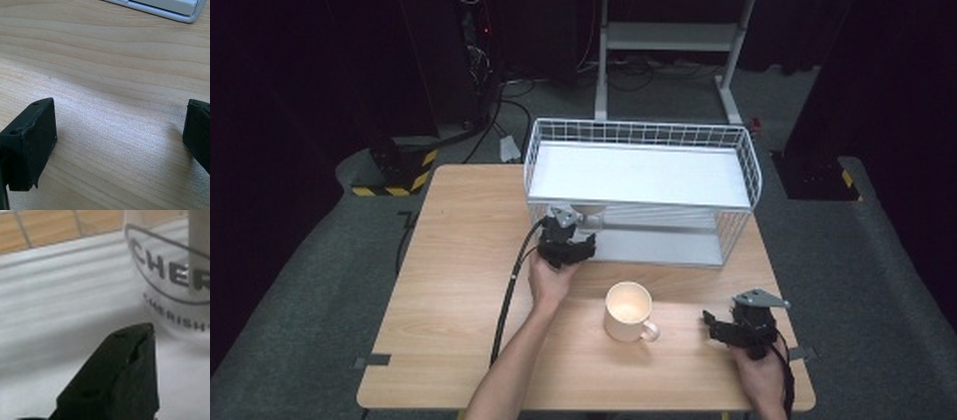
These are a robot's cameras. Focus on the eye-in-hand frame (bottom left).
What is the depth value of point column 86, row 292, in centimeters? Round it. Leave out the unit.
20
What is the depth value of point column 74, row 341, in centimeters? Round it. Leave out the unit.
18
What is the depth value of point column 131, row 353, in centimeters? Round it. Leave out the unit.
9
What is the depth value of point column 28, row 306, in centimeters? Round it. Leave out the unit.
20
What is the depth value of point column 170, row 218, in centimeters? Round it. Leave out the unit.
11
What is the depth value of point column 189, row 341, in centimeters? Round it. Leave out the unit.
16
